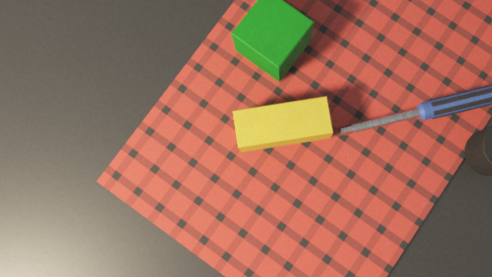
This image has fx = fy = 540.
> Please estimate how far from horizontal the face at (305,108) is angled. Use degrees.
0°.
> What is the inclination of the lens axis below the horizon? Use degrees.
81°.
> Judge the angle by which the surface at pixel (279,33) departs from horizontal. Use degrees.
0°.
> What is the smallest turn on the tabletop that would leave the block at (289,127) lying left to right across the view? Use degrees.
8°.
